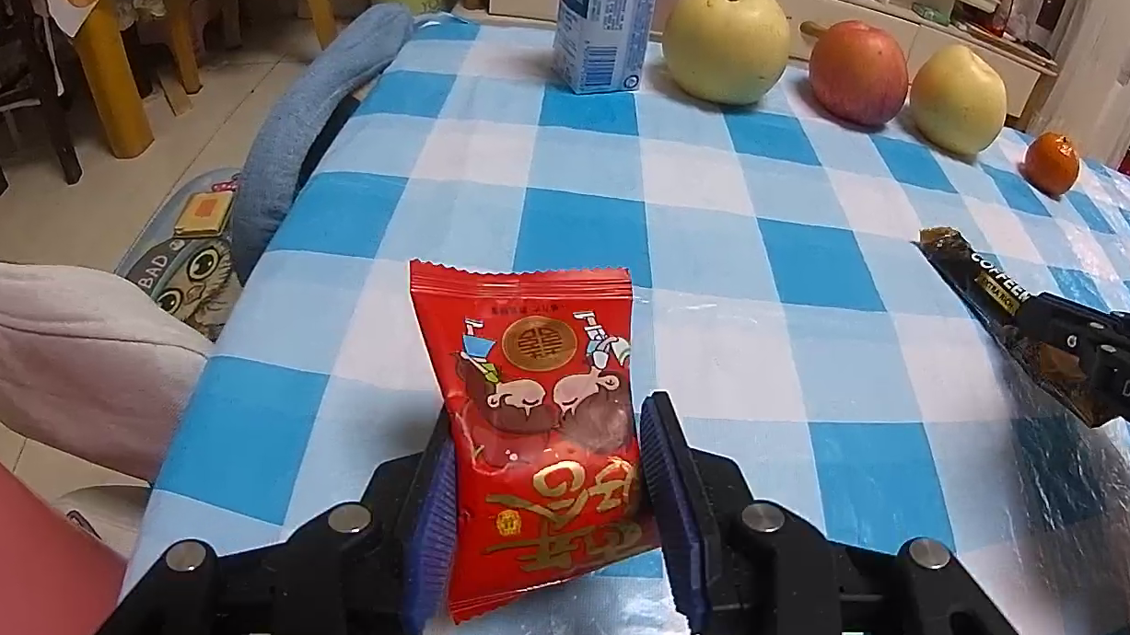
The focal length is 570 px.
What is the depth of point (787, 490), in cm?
16.4
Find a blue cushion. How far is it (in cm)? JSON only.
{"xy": [368, 43], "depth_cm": 34.3}
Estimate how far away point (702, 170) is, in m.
0.286
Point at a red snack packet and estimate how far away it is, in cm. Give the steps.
Position in the image: (527, 355)
Edges: (454, 439), (633, 417)
Apparent size = sqrt((633 - 454)^2 + (439 - 417)^2) = 180 px
Physical size: about 3.6 cm
Distance = focal length * physical size / apparent size = 570 * 3.6 / 180 = 11.4 cm
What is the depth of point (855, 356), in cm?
20.6
